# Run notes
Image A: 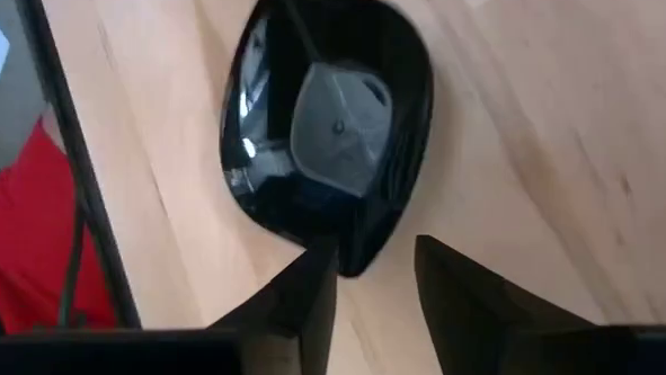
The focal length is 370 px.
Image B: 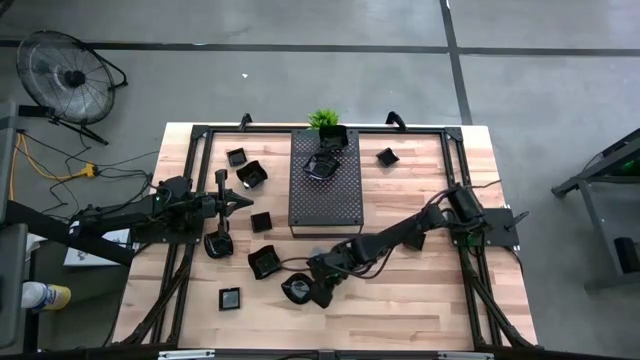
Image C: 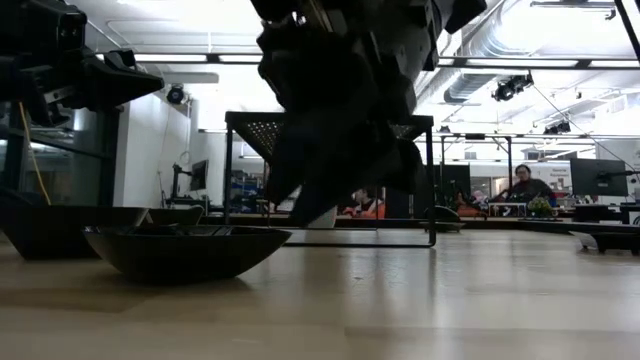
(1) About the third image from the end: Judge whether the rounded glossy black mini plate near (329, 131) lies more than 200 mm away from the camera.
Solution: Nope.
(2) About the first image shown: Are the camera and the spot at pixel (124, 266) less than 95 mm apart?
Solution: Nope.
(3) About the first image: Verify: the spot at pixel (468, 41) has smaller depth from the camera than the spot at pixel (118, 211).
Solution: Yep.
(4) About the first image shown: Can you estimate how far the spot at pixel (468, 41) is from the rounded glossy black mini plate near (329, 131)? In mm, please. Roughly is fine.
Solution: 55
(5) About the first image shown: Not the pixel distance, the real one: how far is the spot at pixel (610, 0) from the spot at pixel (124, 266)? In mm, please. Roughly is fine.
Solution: 247
